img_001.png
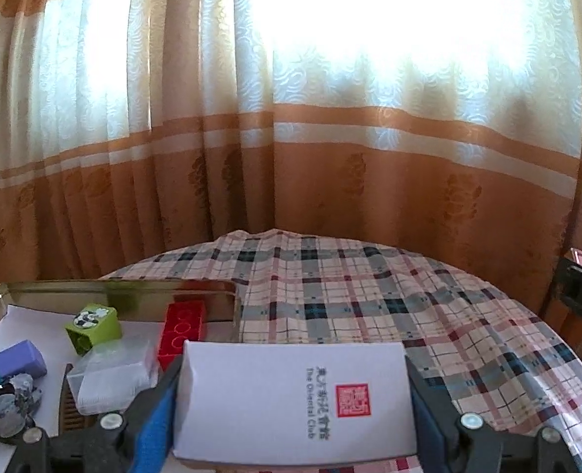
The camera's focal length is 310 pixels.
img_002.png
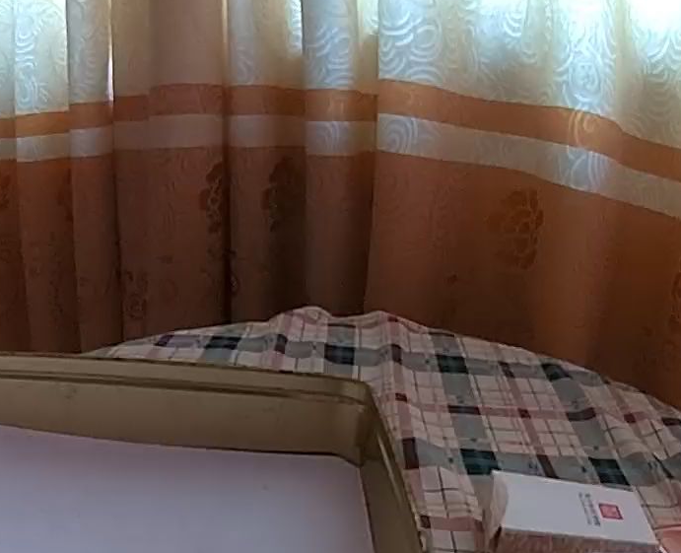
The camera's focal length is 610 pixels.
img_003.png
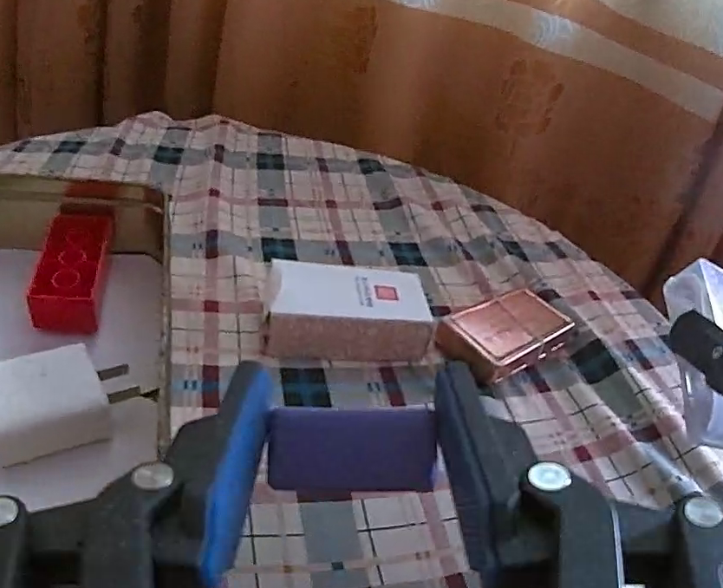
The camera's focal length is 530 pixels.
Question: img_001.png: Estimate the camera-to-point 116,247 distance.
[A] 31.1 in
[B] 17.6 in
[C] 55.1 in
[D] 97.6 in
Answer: A

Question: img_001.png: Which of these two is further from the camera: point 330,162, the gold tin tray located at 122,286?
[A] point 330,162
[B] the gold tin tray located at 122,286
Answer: A

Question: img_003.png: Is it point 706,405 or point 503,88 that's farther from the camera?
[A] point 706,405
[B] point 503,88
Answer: B

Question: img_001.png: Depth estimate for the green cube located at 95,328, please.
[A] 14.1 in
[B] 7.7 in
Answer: B

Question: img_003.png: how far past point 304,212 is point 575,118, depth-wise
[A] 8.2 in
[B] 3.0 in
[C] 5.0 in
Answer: C

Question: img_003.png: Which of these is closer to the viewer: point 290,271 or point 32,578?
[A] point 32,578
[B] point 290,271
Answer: A

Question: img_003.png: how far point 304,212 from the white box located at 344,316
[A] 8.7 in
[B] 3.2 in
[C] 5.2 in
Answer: C

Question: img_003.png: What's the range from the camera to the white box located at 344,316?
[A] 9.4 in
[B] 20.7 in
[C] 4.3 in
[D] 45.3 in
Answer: A

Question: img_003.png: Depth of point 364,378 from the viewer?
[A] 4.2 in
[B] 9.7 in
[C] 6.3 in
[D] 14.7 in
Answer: B

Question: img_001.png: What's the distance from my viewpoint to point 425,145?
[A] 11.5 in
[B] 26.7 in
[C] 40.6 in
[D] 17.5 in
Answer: D

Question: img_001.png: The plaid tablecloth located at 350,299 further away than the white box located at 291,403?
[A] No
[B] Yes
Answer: B

